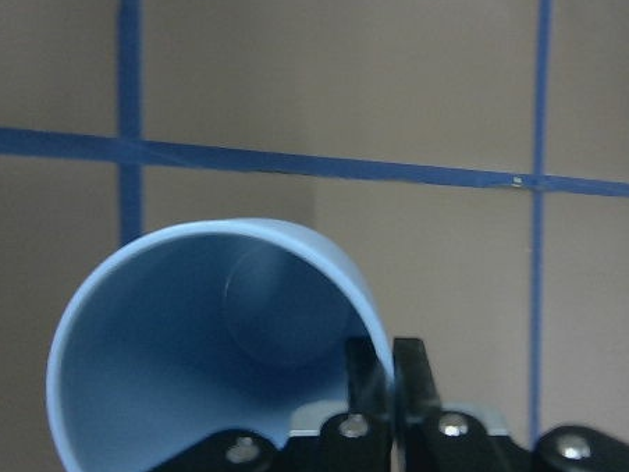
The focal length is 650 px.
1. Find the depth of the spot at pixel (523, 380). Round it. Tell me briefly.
It's roughly 43 cm from the lens.
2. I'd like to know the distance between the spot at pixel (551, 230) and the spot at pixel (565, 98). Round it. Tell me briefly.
About 9 cm.
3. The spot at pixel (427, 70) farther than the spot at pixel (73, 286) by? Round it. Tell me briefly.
10 cm more distance.
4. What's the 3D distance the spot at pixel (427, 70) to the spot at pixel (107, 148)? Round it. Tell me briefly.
My estimate is 18 cm.
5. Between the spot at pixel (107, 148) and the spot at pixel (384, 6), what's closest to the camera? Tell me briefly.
The spot at pixel (107, 148) is in front.
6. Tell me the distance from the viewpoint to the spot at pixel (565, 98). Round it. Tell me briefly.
43 cm from the camera.
